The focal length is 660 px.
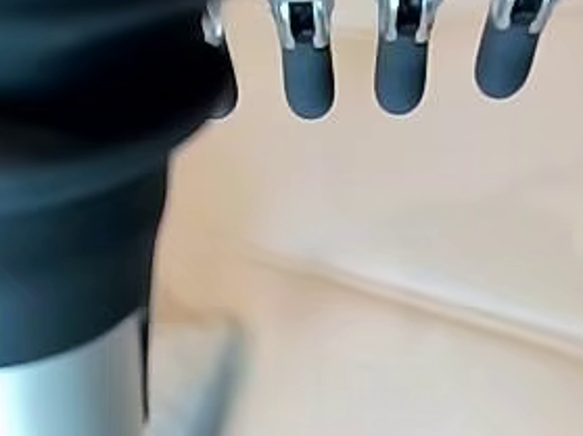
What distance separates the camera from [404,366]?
0.404 m

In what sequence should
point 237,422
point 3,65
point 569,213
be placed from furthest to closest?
point 237,422, point 569,213, point 3,65

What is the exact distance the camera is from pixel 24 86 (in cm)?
5.0

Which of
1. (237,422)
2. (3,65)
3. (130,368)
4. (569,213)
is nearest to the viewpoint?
(3,65)

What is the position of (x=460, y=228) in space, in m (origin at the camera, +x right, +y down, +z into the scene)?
(0.102, 0.006, 0.401)

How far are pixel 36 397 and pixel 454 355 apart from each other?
34.1 cm

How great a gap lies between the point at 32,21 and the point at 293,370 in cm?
43.9

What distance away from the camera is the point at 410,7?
15.1 cm

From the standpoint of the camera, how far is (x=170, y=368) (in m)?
0.568

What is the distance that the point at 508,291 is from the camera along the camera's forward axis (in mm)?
370

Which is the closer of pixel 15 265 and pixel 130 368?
pixel 15 265

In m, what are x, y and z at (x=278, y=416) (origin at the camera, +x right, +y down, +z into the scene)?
(-0.009, 0.142, 0.466)

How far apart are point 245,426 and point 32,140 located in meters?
0.465

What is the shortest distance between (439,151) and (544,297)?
0.117 metres

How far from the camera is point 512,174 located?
38.6cm

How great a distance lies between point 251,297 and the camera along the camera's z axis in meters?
0.519

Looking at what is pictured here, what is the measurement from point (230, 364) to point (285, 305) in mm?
71

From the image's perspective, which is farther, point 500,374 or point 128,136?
point 500,374

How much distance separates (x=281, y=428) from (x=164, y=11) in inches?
17.26

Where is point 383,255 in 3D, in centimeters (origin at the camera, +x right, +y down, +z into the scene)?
(6.1, 2.5, 43.5)

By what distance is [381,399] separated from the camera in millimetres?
408

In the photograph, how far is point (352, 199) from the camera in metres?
0.468

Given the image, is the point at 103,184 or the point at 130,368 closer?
the point at 103,184
